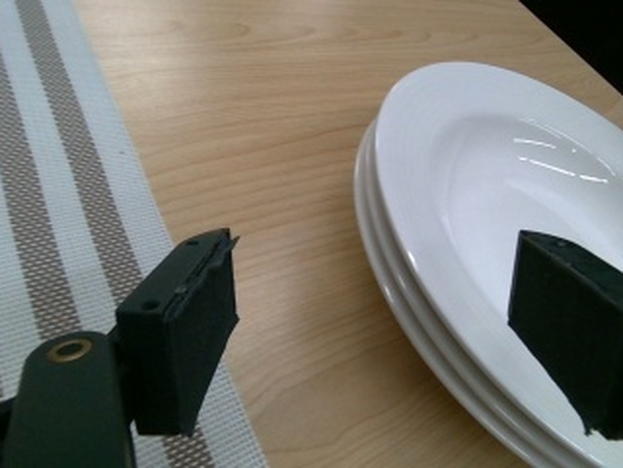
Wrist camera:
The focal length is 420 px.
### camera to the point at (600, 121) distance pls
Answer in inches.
9 in

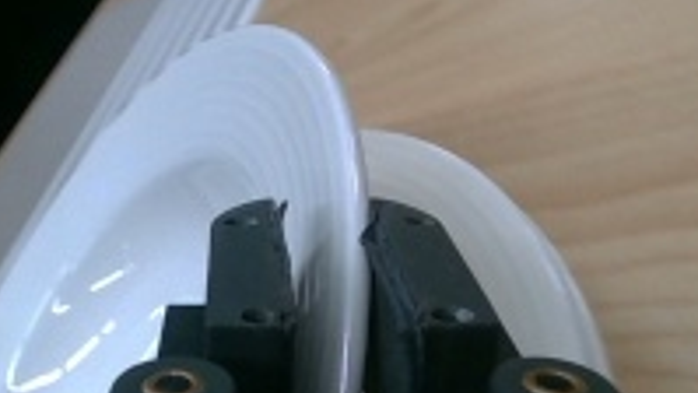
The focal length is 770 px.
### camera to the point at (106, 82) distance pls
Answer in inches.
22 in

